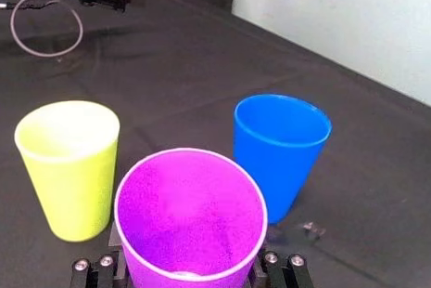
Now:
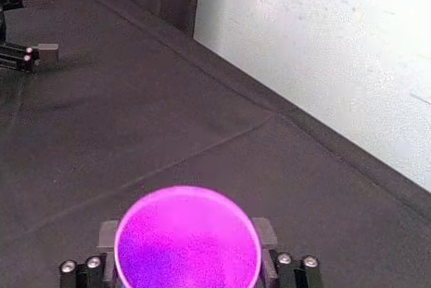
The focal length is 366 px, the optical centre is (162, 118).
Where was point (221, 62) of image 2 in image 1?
[267, 33]
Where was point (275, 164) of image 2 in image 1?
[324, 97]
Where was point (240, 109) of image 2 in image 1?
[288, 62]
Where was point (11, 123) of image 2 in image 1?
[95, 65]
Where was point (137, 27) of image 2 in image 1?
[188, 8]
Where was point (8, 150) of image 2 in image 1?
[97, 81]
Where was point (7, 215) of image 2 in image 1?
hidden
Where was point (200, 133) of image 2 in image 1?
[256, 76]
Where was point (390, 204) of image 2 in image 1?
[426, 125]
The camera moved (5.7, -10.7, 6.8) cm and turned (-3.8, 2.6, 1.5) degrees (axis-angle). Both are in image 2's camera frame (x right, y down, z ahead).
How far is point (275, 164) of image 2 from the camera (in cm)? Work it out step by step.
In image 1: (324, 97)
Lens distortion: small
Corrected for the turn = (324, 97) rotated by (3.8, -2.6, -1.5) degrees = (305, 69)
Shift in y = 69 - 164 = -95 px
Pixels from centre = 69 - 118 = -49 px
Depth = (focal length · move down - pixels from centre · move ahead) / shift = (366 · (-10.7) - (-49) · 6.8) / (-95) = (-3916.2 - (-333.2)) / (-95) = -3583 / (-95) = 37.7 cm
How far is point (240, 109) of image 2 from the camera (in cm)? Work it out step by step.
In image 1: (288, 62)
Lens distortion: small
Corrected for the turn = (288, 62) rotated by (3.8, -2.6, -1.5) degrees = (269, 35)
Shift in y = 35 - 109 = -74 px
Pixels from centre = 35 - 118 = -83 px
Depth = (focal length · move down - pixels from centre · move ahead) / shift = (366 · (-10.7) - (-83) · 6.8) / (-74) = (-3916.2 - (-564.4)) / (-74) = -3351.8 / (-74) = 45.3 cm
